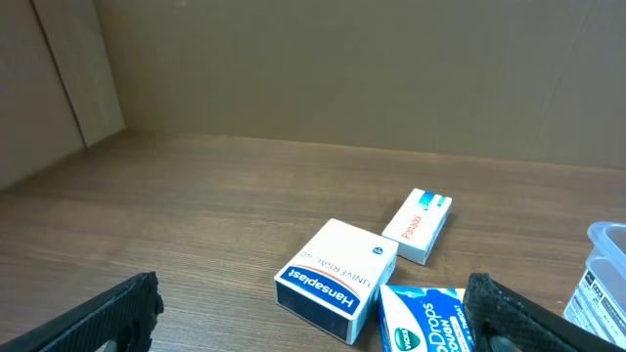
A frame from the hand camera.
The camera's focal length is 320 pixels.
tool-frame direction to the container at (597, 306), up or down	down
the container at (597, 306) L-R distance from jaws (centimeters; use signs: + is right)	+20.6
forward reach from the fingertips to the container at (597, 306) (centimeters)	9.4
